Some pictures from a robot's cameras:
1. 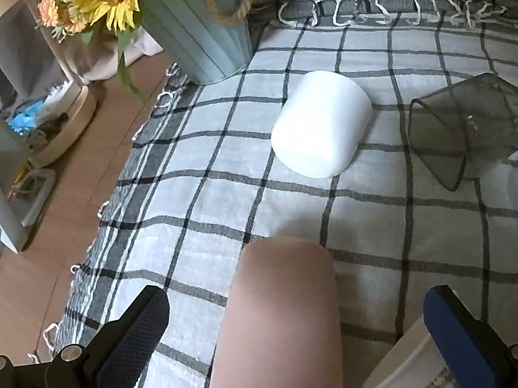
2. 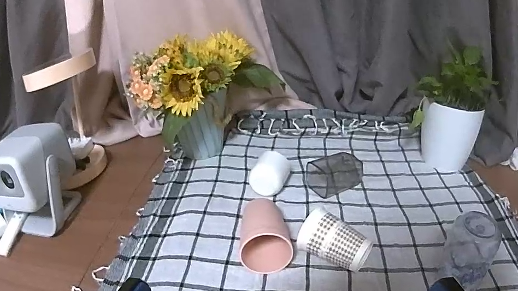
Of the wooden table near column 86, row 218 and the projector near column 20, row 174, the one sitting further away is the wooden table.
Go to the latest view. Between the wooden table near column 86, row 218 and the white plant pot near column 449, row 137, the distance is thirty inches.
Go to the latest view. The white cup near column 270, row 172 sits twenty-four inches from the camera.
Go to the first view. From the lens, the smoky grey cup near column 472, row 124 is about seven inches away.
